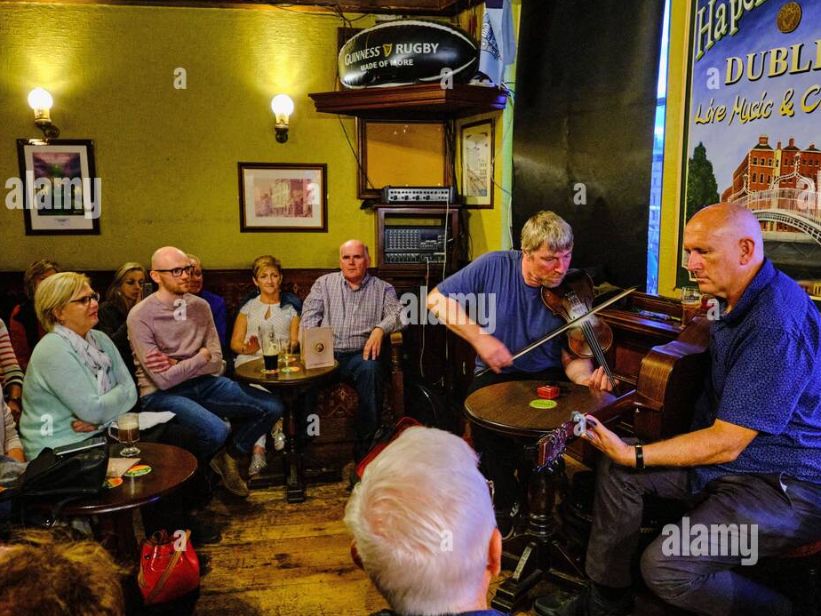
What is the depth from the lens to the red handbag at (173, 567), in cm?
239.8
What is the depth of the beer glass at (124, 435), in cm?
279.3
